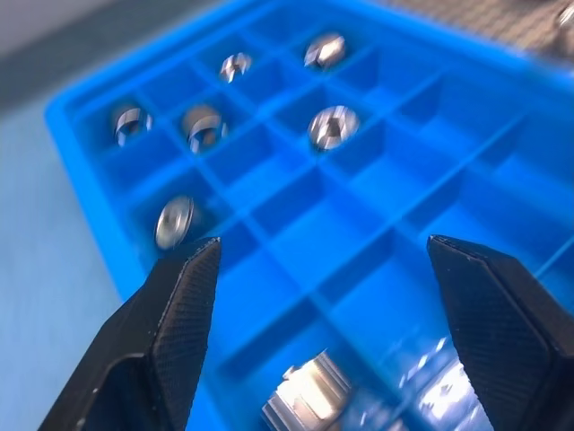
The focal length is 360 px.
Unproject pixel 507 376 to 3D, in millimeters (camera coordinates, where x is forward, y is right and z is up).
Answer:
(68, 44, -31)

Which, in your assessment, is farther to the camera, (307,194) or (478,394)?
(307,194)

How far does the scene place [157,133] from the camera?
253 millimetres

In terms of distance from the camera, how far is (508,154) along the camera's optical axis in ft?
0.652

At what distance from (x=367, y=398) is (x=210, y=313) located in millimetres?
97

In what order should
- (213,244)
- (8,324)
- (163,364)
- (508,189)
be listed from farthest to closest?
(8,324), (508,189), (213,244), (163,364)

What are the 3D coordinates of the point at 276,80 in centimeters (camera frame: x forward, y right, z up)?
(27.7, -0.9, 11.1)

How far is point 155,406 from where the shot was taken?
0.207ft

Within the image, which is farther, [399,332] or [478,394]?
[399,332]

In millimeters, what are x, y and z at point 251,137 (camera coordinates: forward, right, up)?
(236, -24, 55)

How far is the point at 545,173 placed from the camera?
187 mm

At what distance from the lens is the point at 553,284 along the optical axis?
15.1cm

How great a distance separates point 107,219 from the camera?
183mm

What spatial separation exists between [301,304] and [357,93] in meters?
0.173

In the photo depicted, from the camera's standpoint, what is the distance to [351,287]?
0.176 metres

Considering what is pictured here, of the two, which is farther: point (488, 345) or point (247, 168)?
point (247, 168)

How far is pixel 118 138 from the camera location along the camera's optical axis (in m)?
0.269

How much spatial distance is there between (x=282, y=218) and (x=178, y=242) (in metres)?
0.062

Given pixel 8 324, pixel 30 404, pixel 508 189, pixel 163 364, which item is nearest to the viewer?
pixel 163 364

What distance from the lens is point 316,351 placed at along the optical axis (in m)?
0.167

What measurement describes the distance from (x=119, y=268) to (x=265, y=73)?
0.612 ft

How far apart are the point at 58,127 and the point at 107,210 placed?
108 millimetres

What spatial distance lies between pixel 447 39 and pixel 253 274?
180 mm
